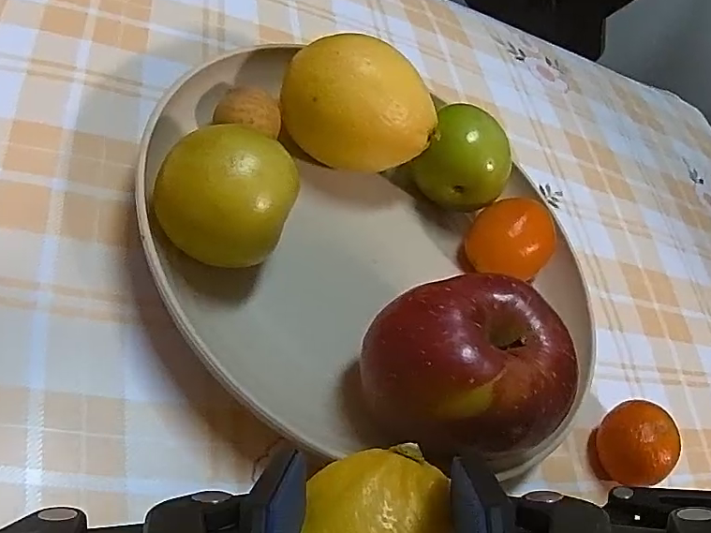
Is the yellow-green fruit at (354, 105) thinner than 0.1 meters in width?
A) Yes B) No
A
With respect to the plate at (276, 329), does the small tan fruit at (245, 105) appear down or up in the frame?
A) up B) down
A
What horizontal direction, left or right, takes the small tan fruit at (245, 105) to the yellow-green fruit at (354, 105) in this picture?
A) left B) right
B
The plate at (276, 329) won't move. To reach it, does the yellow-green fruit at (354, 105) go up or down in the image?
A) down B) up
A
